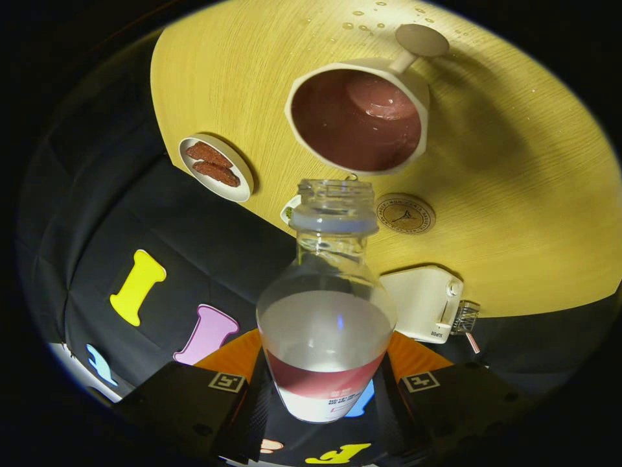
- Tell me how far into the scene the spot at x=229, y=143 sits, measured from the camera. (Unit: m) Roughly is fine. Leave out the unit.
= 0.33
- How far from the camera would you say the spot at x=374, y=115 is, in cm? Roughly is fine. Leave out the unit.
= 15
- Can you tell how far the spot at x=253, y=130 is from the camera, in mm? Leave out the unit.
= 271
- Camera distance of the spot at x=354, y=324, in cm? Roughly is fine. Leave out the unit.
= 7
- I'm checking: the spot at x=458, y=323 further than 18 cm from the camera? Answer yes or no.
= yes
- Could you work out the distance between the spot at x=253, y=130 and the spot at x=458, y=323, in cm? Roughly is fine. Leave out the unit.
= 67
